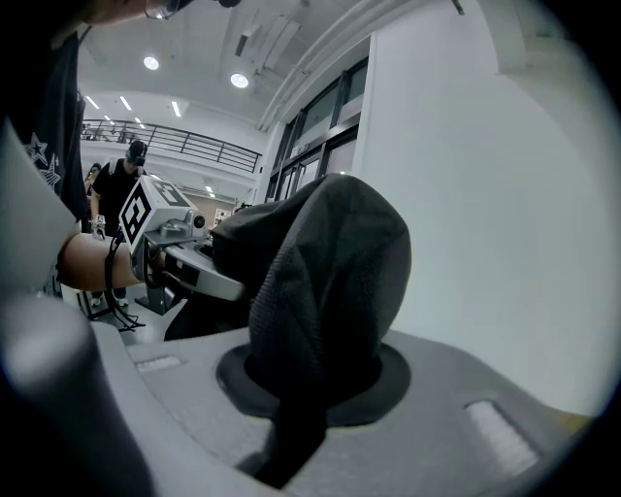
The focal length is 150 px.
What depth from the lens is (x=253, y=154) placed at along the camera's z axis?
4.539 meters

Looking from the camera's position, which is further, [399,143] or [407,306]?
[399,143]

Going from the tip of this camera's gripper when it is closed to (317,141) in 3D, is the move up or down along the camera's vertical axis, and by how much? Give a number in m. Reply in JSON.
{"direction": "up", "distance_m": 1.776}

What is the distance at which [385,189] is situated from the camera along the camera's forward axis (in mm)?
868

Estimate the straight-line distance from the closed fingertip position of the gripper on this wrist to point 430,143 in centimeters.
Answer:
110.8

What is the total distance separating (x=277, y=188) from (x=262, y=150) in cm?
256.8

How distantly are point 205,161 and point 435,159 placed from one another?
5717mm

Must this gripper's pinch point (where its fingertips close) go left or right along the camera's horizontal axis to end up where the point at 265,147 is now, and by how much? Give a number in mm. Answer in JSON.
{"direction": "left", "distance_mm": 1689}

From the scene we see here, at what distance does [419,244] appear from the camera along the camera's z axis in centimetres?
66.8

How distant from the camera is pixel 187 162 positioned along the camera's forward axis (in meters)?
3.547

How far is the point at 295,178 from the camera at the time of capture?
2.702 m

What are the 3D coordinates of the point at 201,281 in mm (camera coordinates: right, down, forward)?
(-92, 30, 103)

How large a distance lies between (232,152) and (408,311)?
5.949 m

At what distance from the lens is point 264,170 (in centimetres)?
398.9

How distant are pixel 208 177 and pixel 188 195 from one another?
66.98 inches

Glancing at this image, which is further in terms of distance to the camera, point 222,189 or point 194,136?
point 222,189

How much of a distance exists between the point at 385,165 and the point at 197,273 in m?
1.142

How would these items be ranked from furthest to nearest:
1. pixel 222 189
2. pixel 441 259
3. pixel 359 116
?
pixel 222 189 > pixel 359 116 > pixel 441 259

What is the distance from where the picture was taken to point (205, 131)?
346.9cm

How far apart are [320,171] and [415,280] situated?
1926mm

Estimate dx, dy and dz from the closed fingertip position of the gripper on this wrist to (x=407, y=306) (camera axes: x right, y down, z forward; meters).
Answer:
(0.504, 0.264, 0.554)

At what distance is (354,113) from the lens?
1.647m

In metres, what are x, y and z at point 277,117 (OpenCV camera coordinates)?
(-1.102, -4.128, 3.783)

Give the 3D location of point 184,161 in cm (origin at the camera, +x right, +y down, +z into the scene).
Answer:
(-411.9, -273.0, 346.3)

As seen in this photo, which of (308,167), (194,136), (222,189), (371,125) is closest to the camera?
(371,125)

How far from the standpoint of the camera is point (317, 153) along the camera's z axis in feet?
7.344

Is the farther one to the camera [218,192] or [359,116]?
[218,192]
